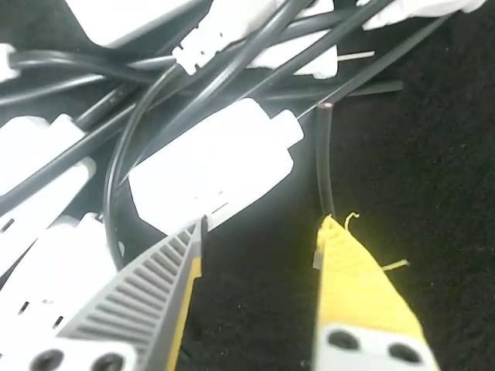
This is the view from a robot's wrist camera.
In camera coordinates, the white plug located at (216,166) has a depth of 0.111 m.
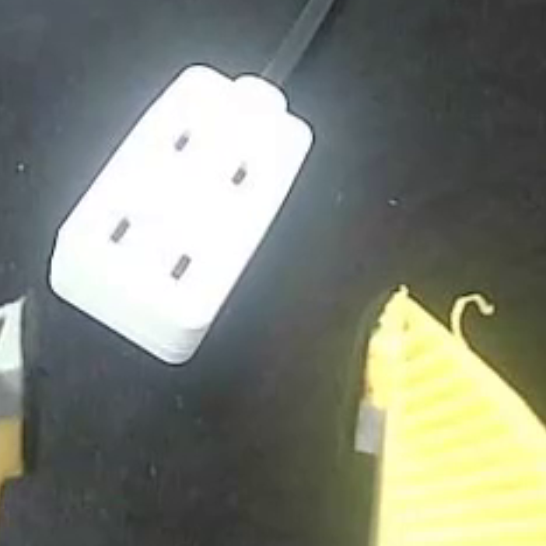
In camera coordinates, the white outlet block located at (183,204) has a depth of 0.180 m.
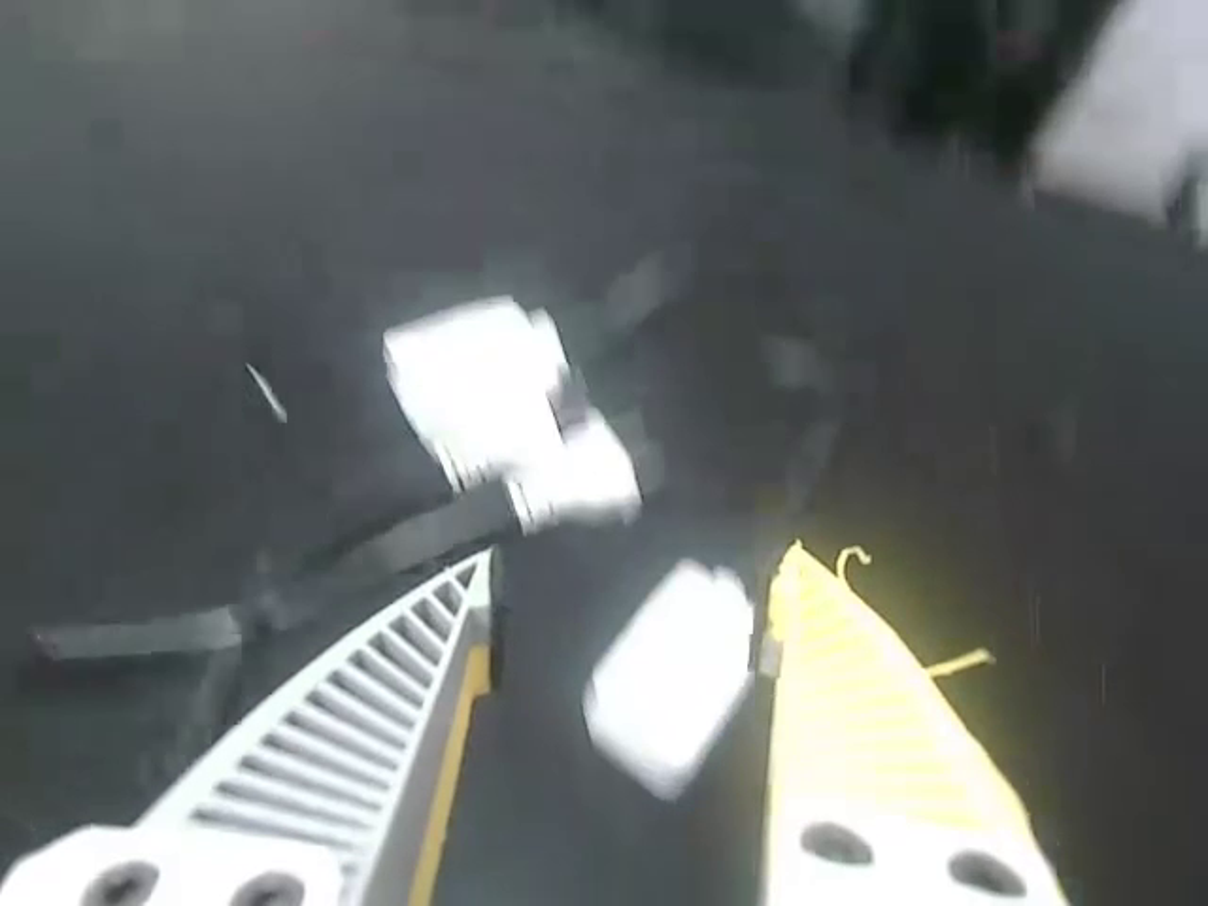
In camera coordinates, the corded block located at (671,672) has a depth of 0.243 m.
